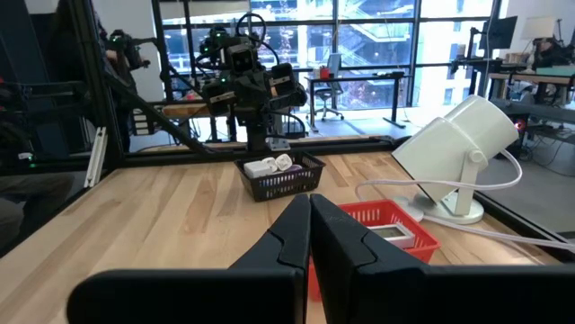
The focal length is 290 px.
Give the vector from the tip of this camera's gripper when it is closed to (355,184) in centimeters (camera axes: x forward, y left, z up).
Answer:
(48.5, -13.0, -3.4)

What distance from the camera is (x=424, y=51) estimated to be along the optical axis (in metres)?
3.855

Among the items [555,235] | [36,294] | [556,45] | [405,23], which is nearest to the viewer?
[36,294]

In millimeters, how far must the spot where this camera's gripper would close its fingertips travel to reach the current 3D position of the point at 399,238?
266

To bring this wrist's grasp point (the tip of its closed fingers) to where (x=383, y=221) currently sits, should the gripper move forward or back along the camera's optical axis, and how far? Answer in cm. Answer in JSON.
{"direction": "forward", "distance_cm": 28.8}

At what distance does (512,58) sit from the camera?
10.520 ft

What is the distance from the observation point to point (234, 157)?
2.479ft

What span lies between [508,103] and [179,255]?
370.4 centimetres

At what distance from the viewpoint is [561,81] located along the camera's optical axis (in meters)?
2.593

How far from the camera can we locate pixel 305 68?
392.4 cm

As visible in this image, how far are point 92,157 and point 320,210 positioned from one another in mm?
730

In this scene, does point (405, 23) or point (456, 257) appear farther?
point (405, 23)

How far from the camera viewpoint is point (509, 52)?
331.5cm

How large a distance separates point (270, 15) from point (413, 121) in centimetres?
224.4

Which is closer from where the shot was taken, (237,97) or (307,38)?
(237,97)

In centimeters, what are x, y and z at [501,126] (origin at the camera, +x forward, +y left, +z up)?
(40.6, -30.4, 4.6)

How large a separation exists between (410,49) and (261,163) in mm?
4003

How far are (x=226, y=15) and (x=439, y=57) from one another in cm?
282.8

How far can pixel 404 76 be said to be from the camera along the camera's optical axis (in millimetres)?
3814

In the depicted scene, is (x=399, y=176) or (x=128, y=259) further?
(x=399, y=176)

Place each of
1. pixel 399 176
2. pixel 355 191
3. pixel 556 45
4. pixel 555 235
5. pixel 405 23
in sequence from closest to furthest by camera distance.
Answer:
pixel 555 235
pixel 355 191
pixel 399 176
pixel 556 45
pixel 405 23

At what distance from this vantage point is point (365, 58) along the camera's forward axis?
12.768ft

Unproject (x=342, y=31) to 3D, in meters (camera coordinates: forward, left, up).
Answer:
(3.786, -0.736, 1.663)

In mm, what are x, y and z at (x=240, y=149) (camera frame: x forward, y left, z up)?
(787, 123, 25)

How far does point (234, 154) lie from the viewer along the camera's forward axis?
75.4 cm

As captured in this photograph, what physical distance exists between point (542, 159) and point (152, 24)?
458.2 cm

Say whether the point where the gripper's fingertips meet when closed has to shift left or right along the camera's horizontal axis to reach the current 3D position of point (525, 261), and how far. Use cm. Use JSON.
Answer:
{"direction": "right", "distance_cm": 28.6}
